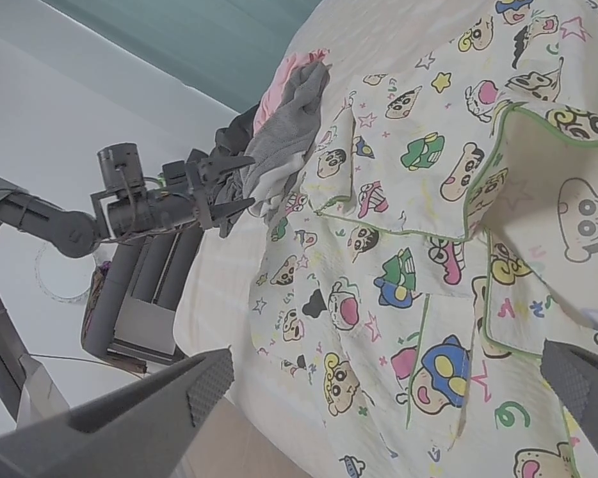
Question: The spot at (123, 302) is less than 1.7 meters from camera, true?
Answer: nope

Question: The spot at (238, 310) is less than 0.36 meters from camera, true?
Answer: nope

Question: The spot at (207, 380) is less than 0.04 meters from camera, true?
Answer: nope

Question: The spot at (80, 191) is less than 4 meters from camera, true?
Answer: yep

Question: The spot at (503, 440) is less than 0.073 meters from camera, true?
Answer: nope

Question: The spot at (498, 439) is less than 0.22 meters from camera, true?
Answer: yep

